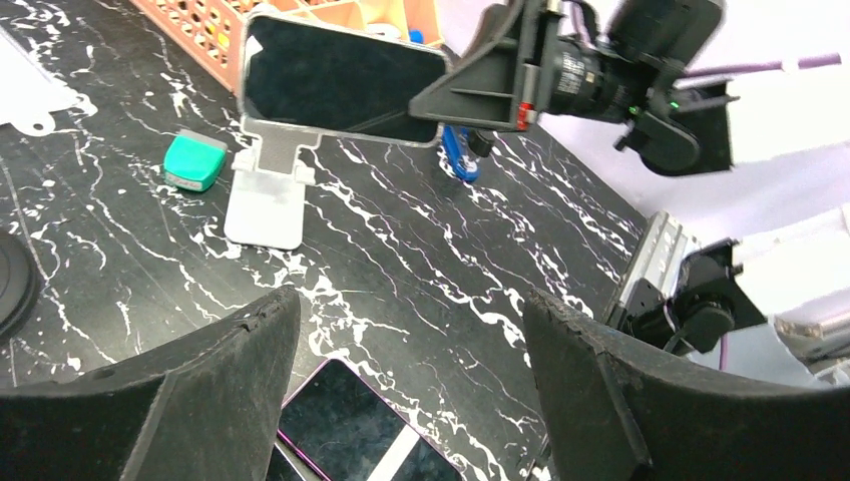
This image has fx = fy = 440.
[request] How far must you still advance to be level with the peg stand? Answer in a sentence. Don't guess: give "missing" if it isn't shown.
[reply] missing
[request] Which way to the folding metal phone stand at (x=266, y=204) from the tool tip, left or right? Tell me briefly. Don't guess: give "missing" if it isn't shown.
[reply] The folding metal phone stand at (x=266, y=204)? left.
